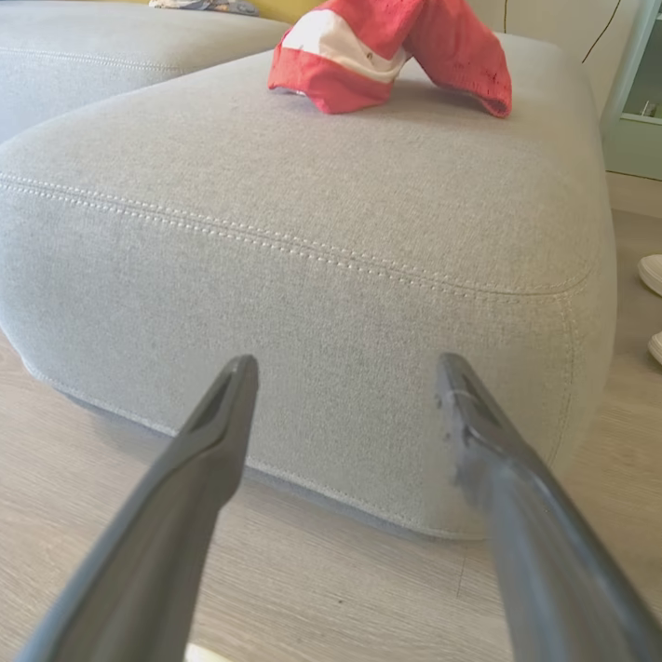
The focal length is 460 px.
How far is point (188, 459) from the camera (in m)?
0.074
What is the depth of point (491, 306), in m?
0.271
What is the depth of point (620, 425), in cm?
63.2
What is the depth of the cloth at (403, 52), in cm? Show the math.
Physical size ≈ 20.3 cm
Edges: (274, 50), (503, 55)
Size in the image = √((503 - 274)² + (55 - 50)²) = 229 px
Distance = focal length · physical size / size in the image = 460 · 20.3 / 229 = 40.8 cm
